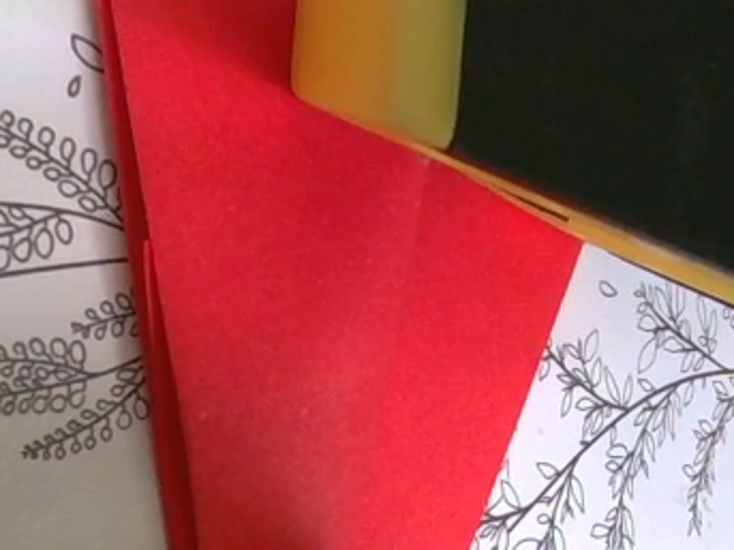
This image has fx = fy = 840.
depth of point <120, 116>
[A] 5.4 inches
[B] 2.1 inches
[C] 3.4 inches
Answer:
C
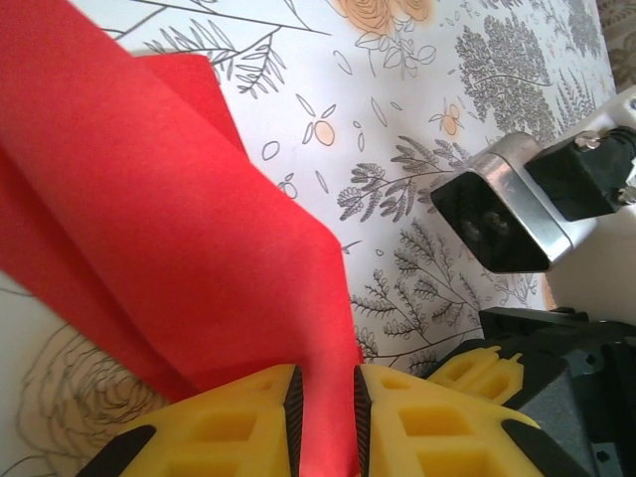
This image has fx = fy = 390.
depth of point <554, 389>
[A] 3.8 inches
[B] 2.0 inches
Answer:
A
